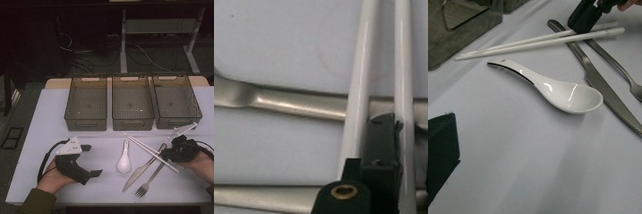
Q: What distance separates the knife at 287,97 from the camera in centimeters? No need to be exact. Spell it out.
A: Thirteen centimetres.
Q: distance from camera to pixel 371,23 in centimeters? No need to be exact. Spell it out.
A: Thirteen centimetres.
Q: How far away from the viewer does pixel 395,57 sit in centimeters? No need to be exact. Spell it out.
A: Twelve centimetres.
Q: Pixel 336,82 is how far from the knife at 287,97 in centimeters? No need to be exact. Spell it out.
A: Two centimetres.
